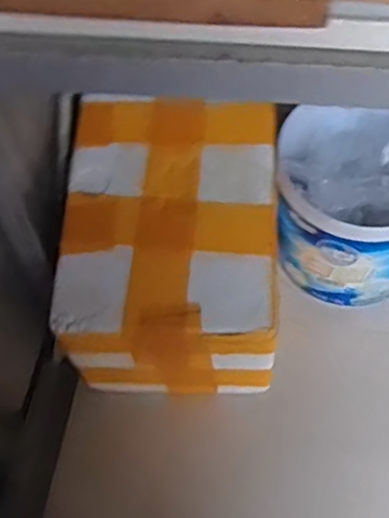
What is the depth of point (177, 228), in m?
0.57
